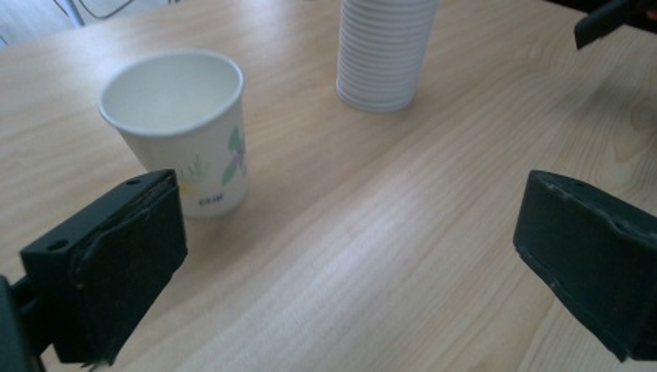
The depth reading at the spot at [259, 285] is 18.6 cm.
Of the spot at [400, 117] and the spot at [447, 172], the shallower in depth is the spot at [447, 172].
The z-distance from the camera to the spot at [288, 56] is 35.1 cm.
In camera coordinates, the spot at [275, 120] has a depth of 28.1 cm.
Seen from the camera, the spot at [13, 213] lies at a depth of 21.1 cm.
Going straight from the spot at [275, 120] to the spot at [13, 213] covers 18.5 cm.
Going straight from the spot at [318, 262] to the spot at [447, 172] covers 11.9 cm.
